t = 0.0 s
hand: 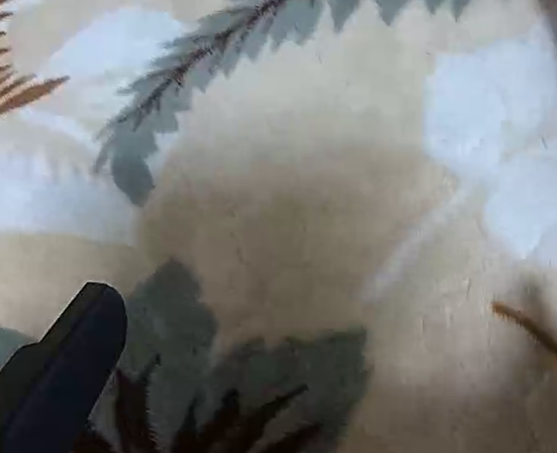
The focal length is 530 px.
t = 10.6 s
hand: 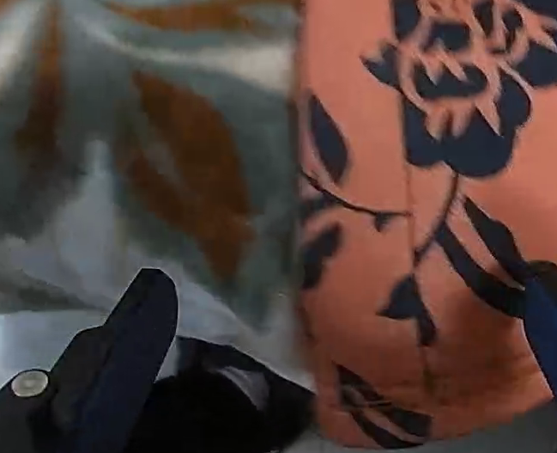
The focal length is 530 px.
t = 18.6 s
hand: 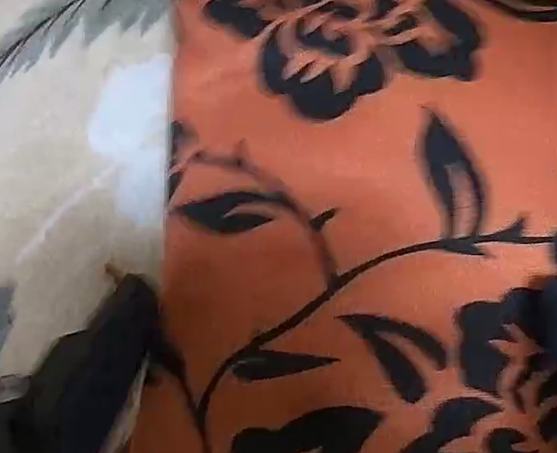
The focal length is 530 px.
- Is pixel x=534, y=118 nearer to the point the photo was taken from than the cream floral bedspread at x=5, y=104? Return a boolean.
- True
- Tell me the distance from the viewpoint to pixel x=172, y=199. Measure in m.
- 0.132 m.
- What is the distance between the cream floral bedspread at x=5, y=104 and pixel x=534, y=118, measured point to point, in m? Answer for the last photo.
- 0.199 m.
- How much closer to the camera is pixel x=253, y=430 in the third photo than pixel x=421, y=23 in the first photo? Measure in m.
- 0.070 m.
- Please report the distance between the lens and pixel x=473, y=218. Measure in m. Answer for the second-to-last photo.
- 0.114 m.
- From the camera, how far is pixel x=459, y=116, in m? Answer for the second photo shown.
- 0.111 m.
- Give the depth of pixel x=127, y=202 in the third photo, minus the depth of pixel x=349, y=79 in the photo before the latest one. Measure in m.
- 0.050 m.
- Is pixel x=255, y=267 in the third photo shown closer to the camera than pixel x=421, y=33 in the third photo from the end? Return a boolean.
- True
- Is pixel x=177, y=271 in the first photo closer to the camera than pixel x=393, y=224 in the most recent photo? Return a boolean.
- False
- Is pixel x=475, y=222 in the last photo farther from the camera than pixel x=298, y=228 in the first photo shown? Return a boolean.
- False
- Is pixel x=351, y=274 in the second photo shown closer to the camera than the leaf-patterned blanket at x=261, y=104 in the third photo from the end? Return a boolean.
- True
